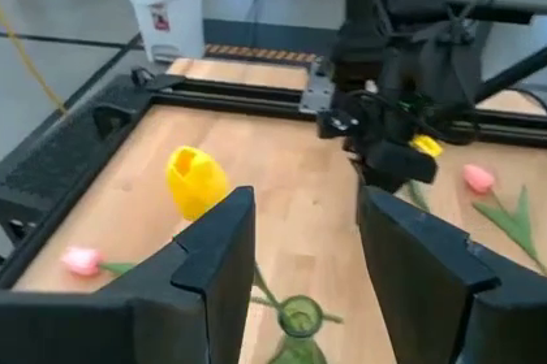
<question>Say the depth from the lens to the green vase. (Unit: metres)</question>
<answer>0.348</answer>
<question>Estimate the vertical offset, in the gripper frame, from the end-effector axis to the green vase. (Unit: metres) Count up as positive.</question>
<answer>-0.197</answer>
